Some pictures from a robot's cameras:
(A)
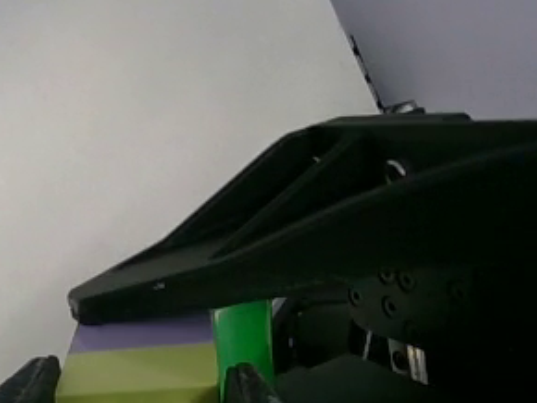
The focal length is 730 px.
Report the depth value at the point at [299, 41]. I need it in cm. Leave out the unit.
62.7

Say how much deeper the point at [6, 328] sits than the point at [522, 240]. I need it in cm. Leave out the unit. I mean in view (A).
24.2

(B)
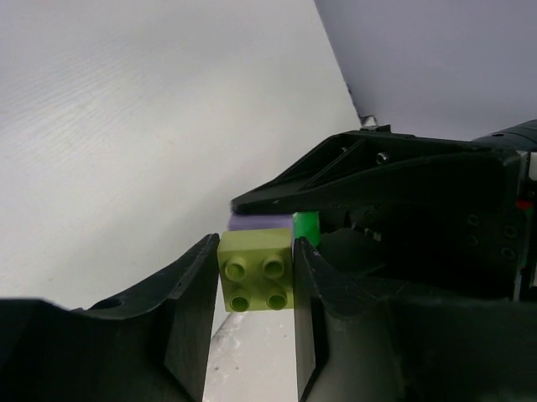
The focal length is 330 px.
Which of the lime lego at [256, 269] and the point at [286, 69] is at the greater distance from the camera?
point at [286, 69]

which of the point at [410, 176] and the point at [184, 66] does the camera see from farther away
point at [184, 66]

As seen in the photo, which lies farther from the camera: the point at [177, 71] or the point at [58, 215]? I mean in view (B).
point at [177, 71]

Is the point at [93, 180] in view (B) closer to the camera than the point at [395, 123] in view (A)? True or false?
false

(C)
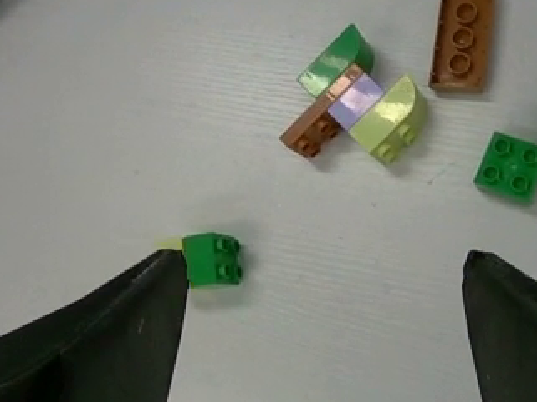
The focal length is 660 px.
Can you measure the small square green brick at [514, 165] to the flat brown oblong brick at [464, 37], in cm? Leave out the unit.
8.6

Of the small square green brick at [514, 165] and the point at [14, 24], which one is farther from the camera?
point at [14, 24]

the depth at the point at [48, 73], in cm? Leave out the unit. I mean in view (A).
42.3

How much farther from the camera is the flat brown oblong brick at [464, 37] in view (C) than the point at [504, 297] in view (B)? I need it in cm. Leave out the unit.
23.8

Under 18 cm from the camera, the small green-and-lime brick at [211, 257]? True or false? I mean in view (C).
false

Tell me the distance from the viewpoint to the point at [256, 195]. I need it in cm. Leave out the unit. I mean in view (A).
18.8

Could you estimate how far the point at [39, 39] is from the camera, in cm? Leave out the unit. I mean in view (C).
52.1

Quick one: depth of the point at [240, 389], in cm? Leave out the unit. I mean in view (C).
41.2

